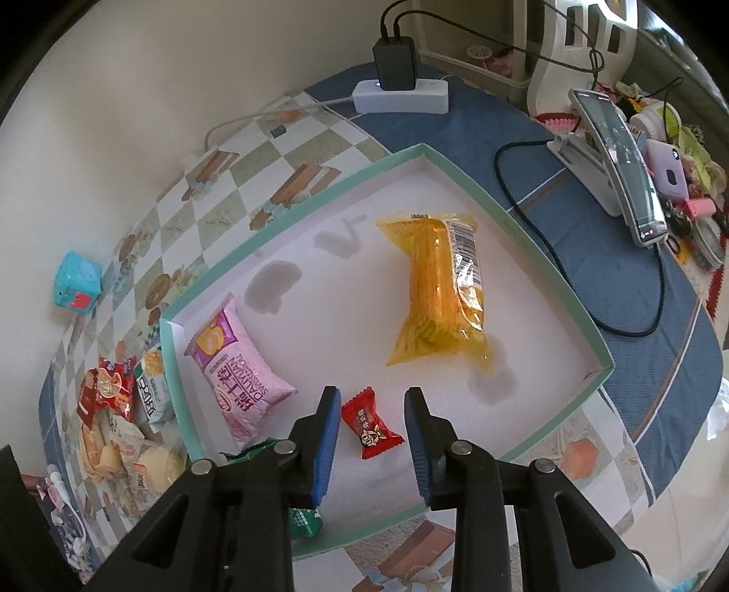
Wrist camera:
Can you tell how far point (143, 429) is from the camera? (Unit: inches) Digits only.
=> 8.7
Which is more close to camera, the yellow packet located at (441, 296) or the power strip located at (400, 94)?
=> yellow packet
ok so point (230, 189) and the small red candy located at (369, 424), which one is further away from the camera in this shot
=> point (230, 189)
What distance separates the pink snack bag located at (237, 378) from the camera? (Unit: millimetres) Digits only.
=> 167
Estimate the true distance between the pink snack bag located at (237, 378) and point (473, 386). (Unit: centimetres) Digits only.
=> 15.5
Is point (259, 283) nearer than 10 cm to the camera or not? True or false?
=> false
